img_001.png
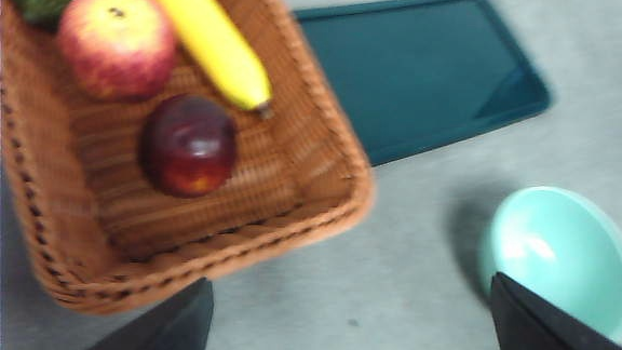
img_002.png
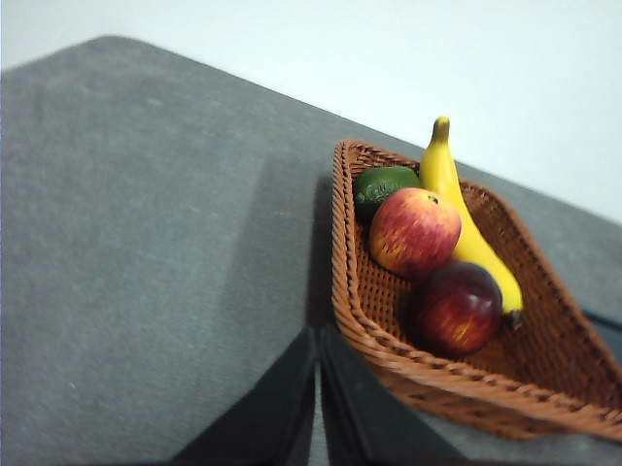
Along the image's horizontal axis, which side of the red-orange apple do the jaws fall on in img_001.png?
right
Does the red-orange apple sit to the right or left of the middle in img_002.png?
right
